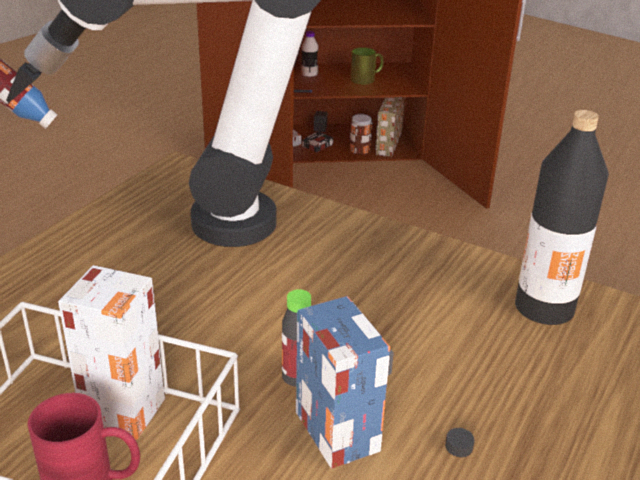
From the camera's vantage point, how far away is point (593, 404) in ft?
3.475

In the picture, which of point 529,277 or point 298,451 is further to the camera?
point 529,277

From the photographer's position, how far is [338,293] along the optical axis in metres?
1.245

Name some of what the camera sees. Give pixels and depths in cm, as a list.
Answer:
- box [341, 380]: 88.7 cm
- bottle [562, 224]: 110.3 cm

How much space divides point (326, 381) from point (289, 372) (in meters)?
0.162

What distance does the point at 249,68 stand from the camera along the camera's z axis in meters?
1.198

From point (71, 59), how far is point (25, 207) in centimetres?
130.0

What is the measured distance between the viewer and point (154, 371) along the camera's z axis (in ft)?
3.284

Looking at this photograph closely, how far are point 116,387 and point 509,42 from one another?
1796 mm

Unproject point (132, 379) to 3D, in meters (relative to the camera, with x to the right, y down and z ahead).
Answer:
(-0.215, 0.160, 0.945)

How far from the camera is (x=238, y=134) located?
4.126 feet

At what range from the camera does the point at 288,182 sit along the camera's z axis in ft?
8.714

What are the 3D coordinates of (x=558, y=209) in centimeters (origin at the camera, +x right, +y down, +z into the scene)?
(31.7, -4.1, 109.5)

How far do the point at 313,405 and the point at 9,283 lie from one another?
0.555m

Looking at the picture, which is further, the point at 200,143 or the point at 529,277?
the point at 200,143

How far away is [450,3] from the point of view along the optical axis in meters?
2.594

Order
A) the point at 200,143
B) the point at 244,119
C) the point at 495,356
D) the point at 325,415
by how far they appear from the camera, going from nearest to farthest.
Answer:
the point at 325,415 < the point at 495,356 < the point at 244,119 < the point at 200,143

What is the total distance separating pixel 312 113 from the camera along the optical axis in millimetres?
3155
